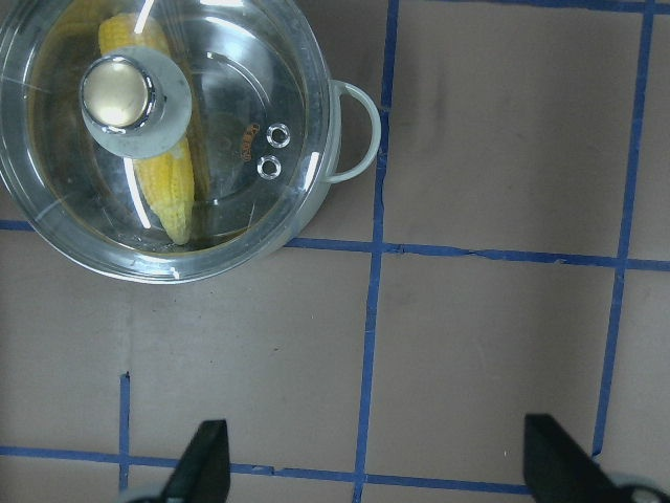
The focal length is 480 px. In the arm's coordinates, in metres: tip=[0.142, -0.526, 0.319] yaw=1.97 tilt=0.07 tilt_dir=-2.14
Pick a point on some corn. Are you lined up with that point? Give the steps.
Corn: pixel (163, 175)
Where the gripper would land: (363, 298)
Gap right in the picture ≈ -0.156 m
Gap up in the picture ≈ 0.112 m
Picture right, in the arm's axes = (cos(yaw), sin(yaw)) = (cos(1.97), sin(1.97)) = (-0.389, 0.921)
Picture up, in the arm's axes = (-sin(yaw), cos(yaw)) = (-0.921, -0.389)
Move = gap right × picture right + gap up × picture up = -0.156 × (-0.389, 0.921) + 0.112 × (-0.921, -0.389) = (-0.042, -0.187) m
Goal = tip + move = (0.142, -0.526) + (-0.042, -0.187) = (0.100, -0.713) m
Distance to move = √((-0.042)² + (-0.187)²) = 0.192 m
Lined up (within 0.02 m)? 0.192 ≥ 0.02, so no
